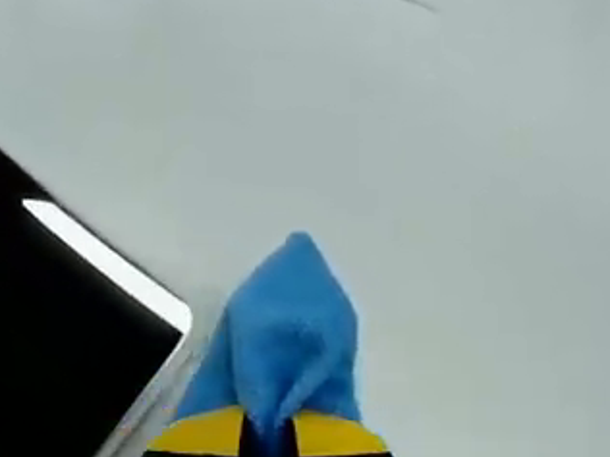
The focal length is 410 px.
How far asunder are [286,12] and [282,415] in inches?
11.57

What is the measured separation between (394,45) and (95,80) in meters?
0.22

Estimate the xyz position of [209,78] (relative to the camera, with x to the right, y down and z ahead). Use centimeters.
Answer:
(-6.0, -9.8, 24.7)

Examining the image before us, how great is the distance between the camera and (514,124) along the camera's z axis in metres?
0.27

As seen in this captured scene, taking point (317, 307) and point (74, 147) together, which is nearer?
point (317, 307)

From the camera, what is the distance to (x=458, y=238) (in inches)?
8.35

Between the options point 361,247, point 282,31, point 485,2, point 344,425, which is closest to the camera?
point 344,425

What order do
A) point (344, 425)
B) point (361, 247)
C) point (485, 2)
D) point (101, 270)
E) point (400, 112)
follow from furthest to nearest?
1. point (485, 2)
2. point (400, 112)
3. point (361, 247)
4. point (101, 270)
5. point (344, 425)

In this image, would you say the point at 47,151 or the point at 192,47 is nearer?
the point at 47,151

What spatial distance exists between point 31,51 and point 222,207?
22.5 cm

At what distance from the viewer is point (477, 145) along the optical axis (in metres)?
0.25

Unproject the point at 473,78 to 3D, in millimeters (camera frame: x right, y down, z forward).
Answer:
(134, -115, 283)

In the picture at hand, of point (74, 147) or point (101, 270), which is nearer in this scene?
point (101, 270)

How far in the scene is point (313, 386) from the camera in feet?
0.36

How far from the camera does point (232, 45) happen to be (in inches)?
10.46

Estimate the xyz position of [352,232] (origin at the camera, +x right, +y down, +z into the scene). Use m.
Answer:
(0.024, 0.002, 0.205)

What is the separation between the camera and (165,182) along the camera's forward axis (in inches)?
8.09

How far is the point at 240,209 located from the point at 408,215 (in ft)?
0.29

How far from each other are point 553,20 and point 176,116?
45.0cm

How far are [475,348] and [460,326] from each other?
0.045 ft

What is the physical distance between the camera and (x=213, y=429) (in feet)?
0.30

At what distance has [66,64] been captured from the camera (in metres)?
0.24

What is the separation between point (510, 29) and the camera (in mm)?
339
